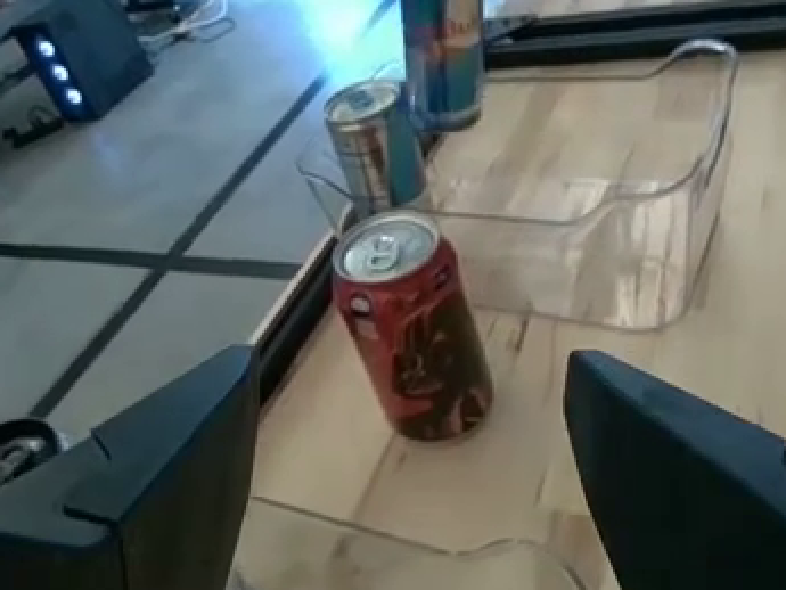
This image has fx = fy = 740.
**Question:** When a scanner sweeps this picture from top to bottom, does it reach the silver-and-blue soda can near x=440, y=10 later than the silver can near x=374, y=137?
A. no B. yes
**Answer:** A

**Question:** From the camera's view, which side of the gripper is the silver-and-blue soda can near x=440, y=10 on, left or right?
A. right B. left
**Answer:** A

